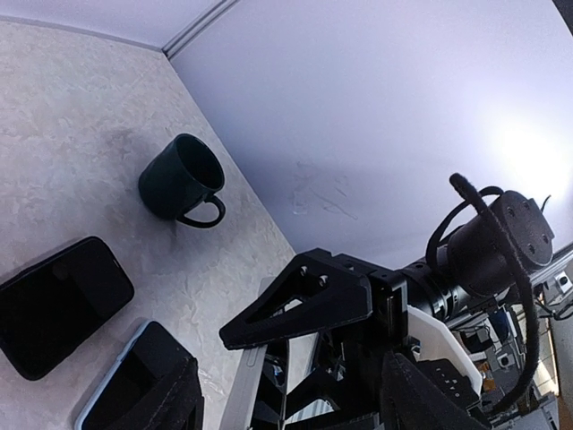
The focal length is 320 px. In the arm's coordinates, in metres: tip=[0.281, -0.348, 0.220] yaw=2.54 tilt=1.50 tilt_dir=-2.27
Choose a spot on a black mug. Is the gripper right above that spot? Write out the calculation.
Black mug: pixel (183, 178)
Going straight down, the gripper lands at: (69, 425)
Offset right in the image ~ -0.023 m, ignoring height (the point only appears right of the landing spot because of the viewpoint)
Offset up in the image ~ 0.270 m
Image right, in the arm's axes = (cos(yaw), sin(yaw)) = (cos(2.54), sin(2.54)) = (-0.824, 0.566)
Image up, in the arm's axes = (-sin(yaw), cos(yaw)) = (-0.566, -0.824)
Move = offset right * image right + offset up * image up = -0.023 * (-0.824, 0.566) + 0.270 * (-0.566, -0.824) = (-0.134, -0.235) m
Target = tip + move = (0.281, -0.348) + (-0.134, -0.235) = (0.147, -0.583) m
Length of the move = sqrt((-0.134)**2 + (-0.235)**2) = 0.271 m
Lined up (within 0.02 m)? 0.271 >= 0.02, so no
